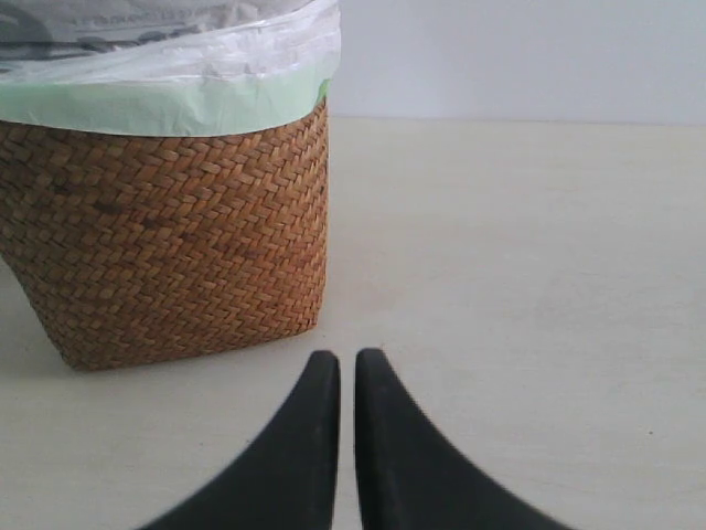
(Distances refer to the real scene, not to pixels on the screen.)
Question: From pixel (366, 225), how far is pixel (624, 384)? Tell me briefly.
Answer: Straight-line distance, pixel (366, 225) to pixel (624, 384): 228 mm.

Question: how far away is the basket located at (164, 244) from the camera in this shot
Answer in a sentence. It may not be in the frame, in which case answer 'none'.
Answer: The basket located at (164, 244) appears at a camera distance of 278 mm.

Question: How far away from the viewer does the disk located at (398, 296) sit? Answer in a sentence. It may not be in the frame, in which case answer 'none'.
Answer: none

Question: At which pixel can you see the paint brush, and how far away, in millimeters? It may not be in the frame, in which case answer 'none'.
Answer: none

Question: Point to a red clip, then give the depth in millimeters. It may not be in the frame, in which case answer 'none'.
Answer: none

